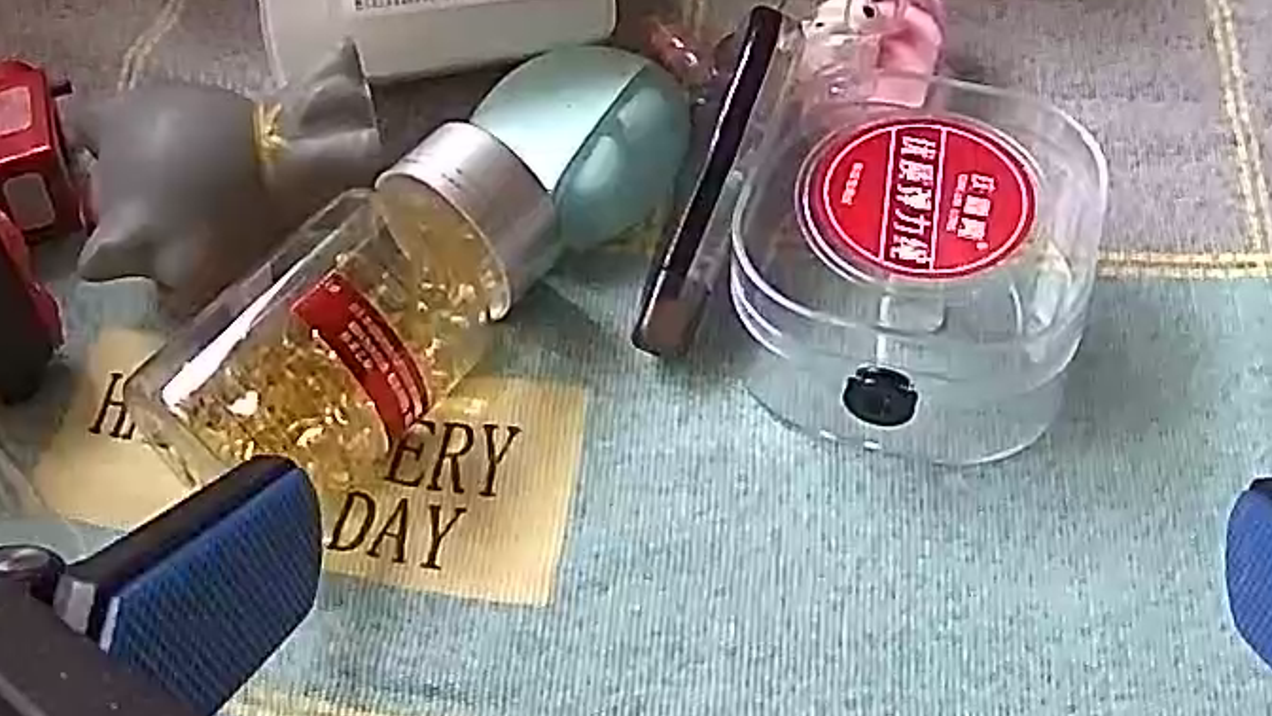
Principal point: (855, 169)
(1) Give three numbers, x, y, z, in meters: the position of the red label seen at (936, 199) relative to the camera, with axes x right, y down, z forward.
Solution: (0.030, 0.009, 0.284)
